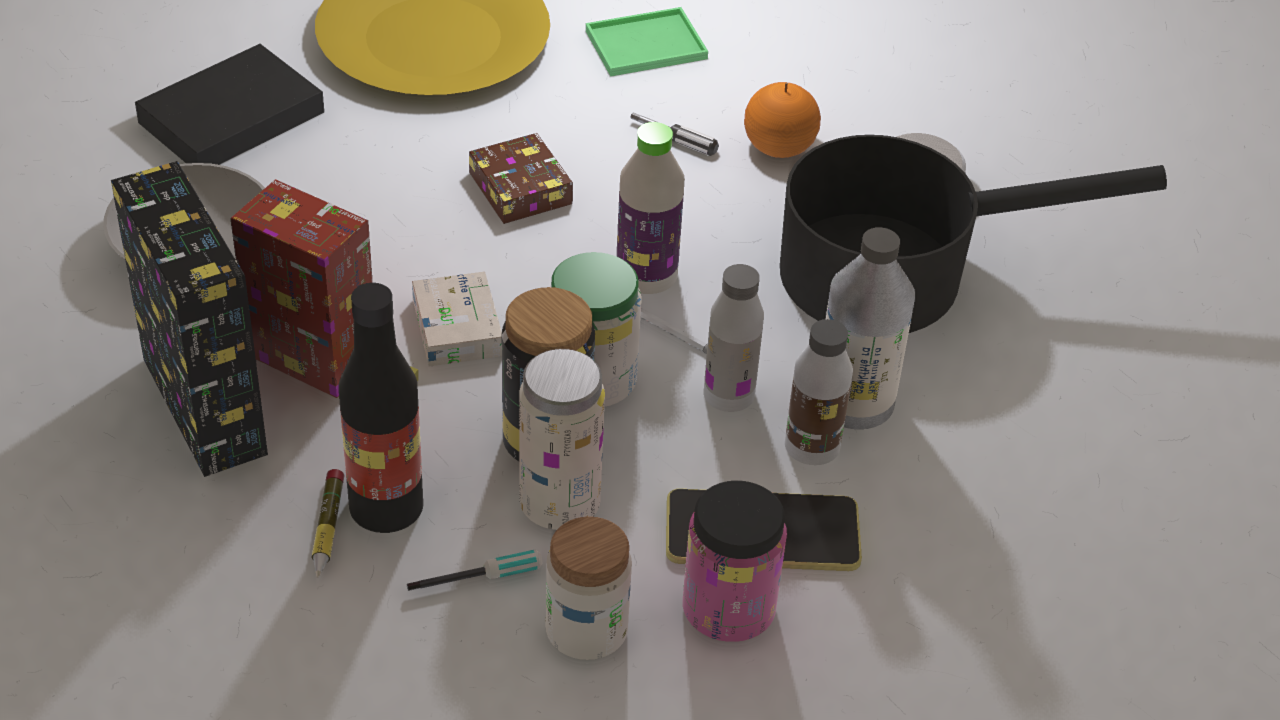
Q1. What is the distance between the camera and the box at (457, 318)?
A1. Approximately 1.77 m

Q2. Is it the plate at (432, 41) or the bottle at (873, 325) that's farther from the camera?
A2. The plate

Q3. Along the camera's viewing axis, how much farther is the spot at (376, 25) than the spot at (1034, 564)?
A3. Approximately 0.47 m

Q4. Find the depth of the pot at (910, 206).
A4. Approximately 1.91 m

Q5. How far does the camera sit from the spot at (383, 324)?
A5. Approximately 1.49 m

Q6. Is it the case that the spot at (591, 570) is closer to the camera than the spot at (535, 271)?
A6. Yep

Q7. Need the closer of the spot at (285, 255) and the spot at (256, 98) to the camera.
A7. The spot at (285, 255)

